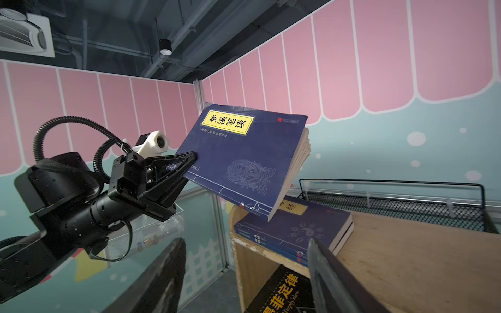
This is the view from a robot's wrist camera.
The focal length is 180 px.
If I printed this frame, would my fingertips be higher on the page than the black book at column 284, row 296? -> Yep.
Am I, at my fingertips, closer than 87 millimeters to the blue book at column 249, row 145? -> Nope
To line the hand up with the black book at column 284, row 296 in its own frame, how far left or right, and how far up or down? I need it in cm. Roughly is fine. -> It's 9 centimeters right and 35 centimeters down in the gripper's frame.
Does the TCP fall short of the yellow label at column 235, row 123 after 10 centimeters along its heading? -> Yep
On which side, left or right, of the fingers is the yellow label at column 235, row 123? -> It's left for the yellow label at column 235, row 123.
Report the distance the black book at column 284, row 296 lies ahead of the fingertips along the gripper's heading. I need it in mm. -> The black book at column 284, row 296 is 144 millimeters ahead.
